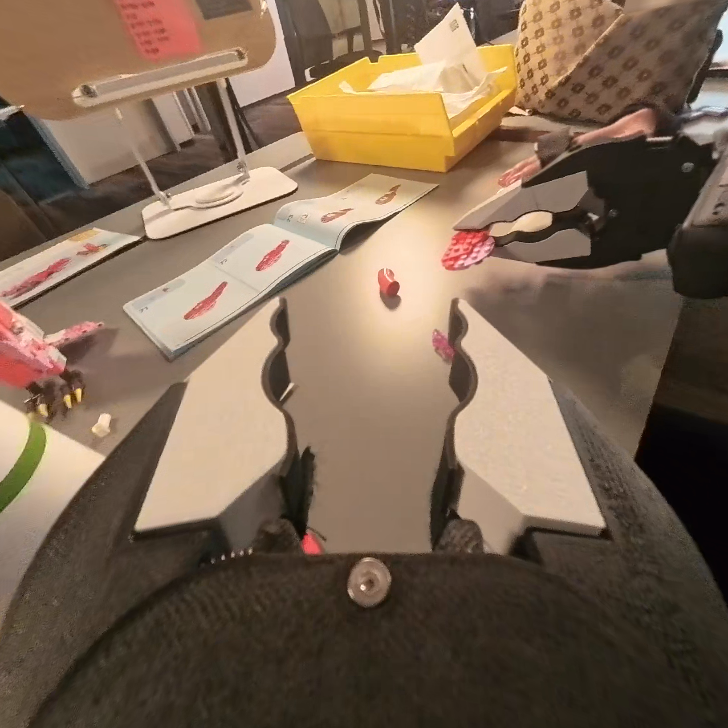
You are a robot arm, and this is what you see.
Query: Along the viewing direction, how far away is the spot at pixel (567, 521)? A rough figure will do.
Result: 6 centimetres
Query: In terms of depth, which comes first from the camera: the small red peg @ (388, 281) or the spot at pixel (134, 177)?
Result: the small red peg @ (388, 281)
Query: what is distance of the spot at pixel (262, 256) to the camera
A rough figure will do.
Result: 39 centimetres
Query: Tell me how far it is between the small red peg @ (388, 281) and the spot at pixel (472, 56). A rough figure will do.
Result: 46 centimetres
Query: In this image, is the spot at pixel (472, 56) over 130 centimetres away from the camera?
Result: no
